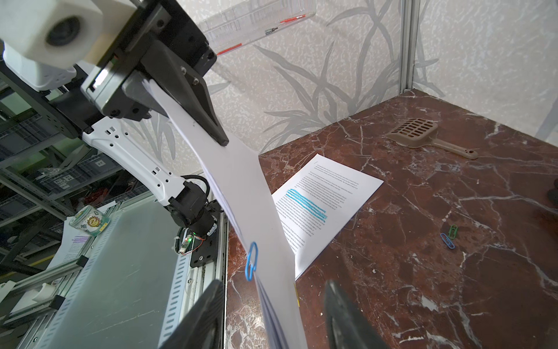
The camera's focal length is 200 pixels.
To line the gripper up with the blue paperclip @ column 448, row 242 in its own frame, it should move 30 cm to the right and 16 cm down.
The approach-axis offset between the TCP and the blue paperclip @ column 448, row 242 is 19 cm.
